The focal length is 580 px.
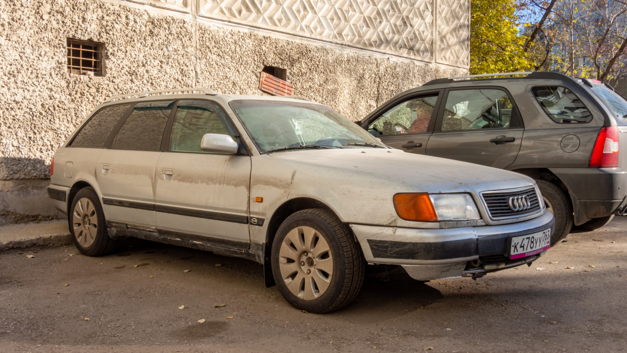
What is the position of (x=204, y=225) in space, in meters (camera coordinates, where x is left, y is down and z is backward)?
(0.85, 0.38, -4.56)

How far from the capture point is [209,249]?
4.59 meters

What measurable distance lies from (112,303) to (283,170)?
1.57 meters

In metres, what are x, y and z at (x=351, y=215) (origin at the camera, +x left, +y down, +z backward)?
(-0.24, 0.24, -3.69)

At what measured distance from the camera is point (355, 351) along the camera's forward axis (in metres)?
3.24

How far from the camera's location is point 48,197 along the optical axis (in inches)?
282

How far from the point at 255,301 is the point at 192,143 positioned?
4.75 ft

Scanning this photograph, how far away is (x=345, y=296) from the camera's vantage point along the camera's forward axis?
12.3ft

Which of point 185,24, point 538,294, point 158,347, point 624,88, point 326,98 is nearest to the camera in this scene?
point 158,347

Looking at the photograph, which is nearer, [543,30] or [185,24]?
[185,24]

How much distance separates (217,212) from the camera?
445 cm

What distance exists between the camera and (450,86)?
6672 millimetres

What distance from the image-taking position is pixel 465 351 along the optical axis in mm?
3201

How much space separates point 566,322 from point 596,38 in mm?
27610

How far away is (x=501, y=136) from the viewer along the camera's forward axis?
603 centimetres

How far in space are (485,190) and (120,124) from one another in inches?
139

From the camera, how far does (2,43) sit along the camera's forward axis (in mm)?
6496

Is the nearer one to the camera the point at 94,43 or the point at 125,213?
the point at 125,213

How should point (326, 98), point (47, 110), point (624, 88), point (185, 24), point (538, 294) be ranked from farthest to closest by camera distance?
point (624, 88), point (326, 98), point (185, 24), point (47, 110), point (538, 294)

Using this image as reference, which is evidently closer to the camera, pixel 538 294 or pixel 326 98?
pixel 538 294

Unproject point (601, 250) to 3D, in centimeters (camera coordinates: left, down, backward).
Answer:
(-297, 76, -602)

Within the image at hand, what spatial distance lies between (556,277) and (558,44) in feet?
65.5

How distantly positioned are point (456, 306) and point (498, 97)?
2.94 meters
